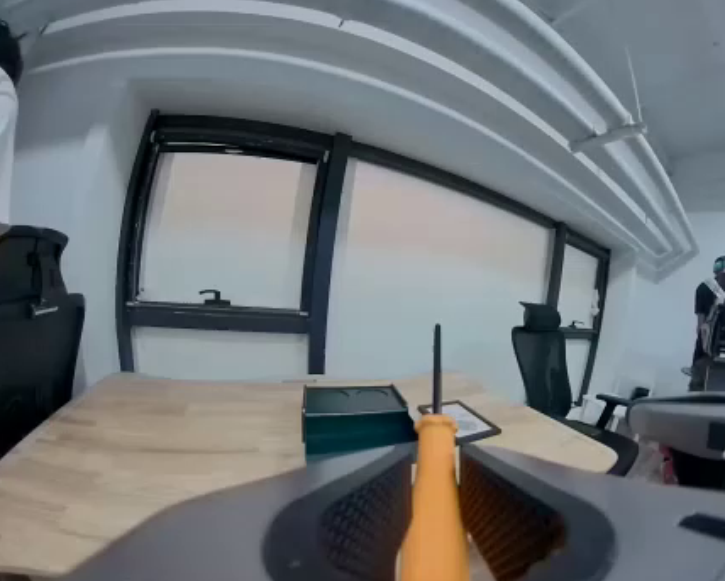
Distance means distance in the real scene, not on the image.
Distance (pixel (471,358), pixel (664,334)) ... 2.45 m
pixel (314,317)/pixel (664,334) closer to camera ... Pixel (314,317)
proximity winner pixel (285,417) vs pixel (630,302) ... Pixel (285,417)
camera-nearest of pixel (471,358) and pixel (361,205) ... Pixel (361,205)
